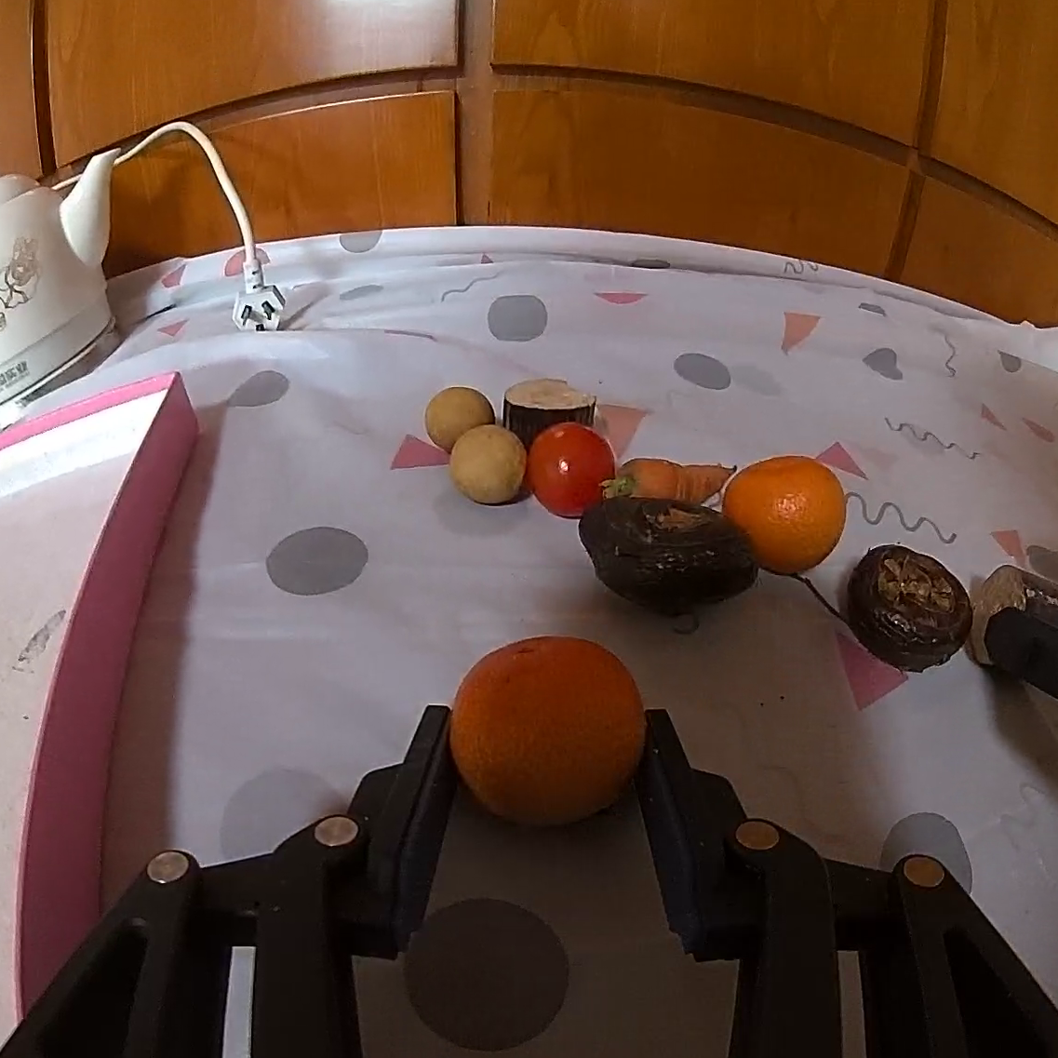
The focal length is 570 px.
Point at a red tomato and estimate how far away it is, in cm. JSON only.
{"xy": [571, 460], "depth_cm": 17.5}
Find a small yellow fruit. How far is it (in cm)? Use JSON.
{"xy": [457, 409], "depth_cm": 19.0}
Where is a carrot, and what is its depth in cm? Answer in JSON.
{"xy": [643, 476], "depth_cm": 17.4}
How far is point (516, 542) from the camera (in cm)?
17.3
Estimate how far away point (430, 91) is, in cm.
29.8
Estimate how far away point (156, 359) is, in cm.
23.2
